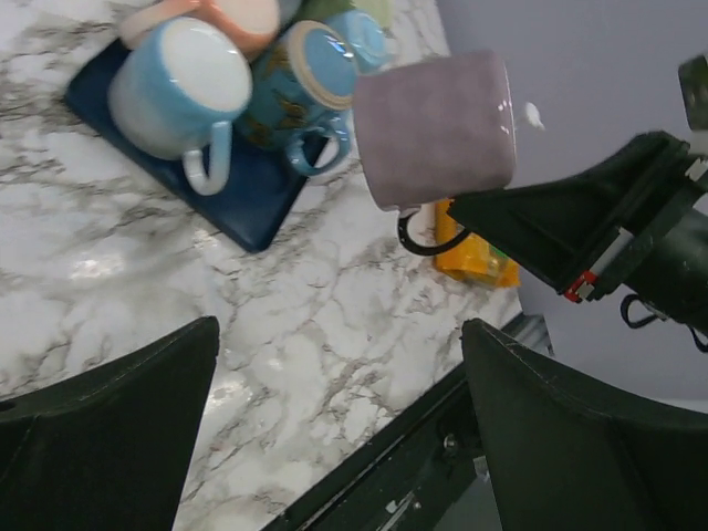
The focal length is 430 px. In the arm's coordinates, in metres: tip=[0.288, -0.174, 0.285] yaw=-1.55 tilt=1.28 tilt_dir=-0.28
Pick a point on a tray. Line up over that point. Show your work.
Tray: at (249, 210)
Spot straight below the gripper: (109, 363)
Gap right in the image ~ 0.106 m
Gap up in the image ~ 0.157 m
Image right, in the arm's axes = (cos(yaw), sin(yaw)) = (cos(-1.55), sin(-1.55)) = (0.021, -1.000)
Image up, in the arm's axes = (-sin(yaw), cos(yaw)) = (1.000, 0.021)
Move = gap right * image right + gap up * image up = 0.106 * (0.021, -1.000) + 0.157 * (1.000, 0.021) = (0.159, -0.103) m
New position = tip + move = (0.288, -0.174) + (0.159, -0.103) = (0.447, -0.277) m
Length of the move = sqrt(0.159**2 + (-0.103)**2) = 0.189 m
Lined up before the move (within 0.02 m)? 0.189 >= 0.02, so no
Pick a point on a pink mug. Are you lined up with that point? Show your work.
Pink mug: at (249, 22)
Spot straight below the gripper: (109, 363)
Gap right in the image ~ 0.041 m
Gap up in the image ~ 0.280 m
Image right, in the arm's axes = (cos(yaw), sin(yaw)) = (cos(-1.55), sin(-1.55)) = (0.021, -1.000)
Image up, in the arm's axes = (-sin(yaw), cos(yaw)) = (1.000, 0.021)
Move = gap right * image right + gap up * image up = 0.041 * (0.021, -1.000) + 0.280 * (1.000, 0.021) = (0.281, -0.035) m
New position = tip + move = (0.288, -0.174) + (0.281, -0.035) = (0.569, -0.209) m
Length of the move = sqrt(0.281**2 + (-0.035)**2) = 0.283 m
Lined up (within 0.02 m)? 0.283 >= 0.02, so no
